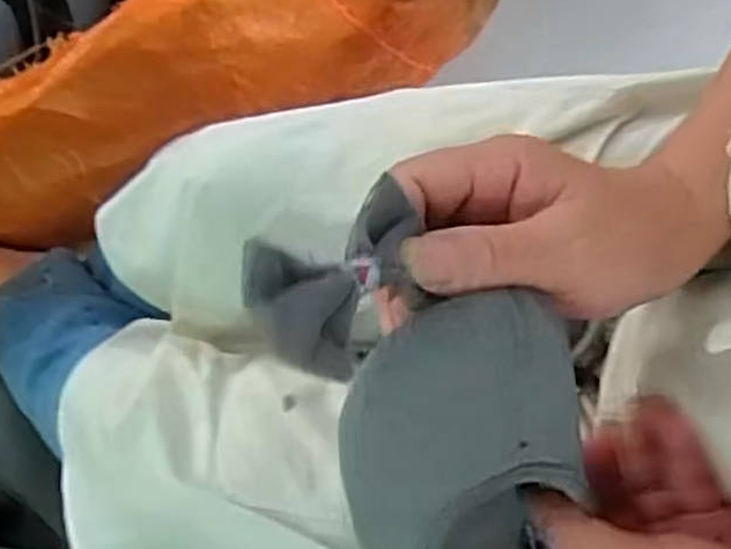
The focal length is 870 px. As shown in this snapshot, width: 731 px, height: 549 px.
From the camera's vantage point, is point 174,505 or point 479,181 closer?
point 479,181

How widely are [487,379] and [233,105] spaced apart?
433 millimetres

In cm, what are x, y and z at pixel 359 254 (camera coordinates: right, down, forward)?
(-0.2, -0.7, 28.5)

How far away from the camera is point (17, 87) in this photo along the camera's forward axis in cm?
61.1

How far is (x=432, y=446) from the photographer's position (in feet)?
1.008

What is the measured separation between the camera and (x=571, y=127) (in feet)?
1.528

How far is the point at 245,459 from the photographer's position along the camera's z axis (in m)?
0.454

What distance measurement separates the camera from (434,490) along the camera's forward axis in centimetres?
31.5

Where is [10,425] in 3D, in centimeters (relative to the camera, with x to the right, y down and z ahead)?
(-27.4, 11.7, 66.3)

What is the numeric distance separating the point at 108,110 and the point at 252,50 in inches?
4.87

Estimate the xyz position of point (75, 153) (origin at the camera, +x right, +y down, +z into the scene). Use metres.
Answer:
(-0.233, -0.097, 0.694)

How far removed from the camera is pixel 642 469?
14.95 inches

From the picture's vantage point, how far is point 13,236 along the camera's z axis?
76.9 cm

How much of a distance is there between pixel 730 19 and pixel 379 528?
0.848 m

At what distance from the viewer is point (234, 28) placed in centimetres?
61.6

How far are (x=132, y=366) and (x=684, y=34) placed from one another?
2.445ft

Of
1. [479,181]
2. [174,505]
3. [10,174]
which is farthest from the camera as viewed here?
[10,174]

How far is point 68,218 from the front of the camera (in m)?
0.751

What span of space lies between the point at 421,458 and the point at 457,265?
0.071m

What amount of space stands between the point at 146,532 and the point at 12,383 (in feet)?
0.801

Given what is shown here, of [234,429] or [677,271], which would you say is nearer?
[677,271]

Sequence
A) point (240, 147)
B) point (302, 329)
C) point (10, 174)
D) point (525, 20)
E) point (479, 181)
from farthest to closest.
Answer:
point (525, 20) → point (10, 174) → point (240, 147) → point (479, 181) → point (302, 329)

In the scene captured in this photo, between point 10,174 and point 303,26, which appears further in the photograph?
point 10,174
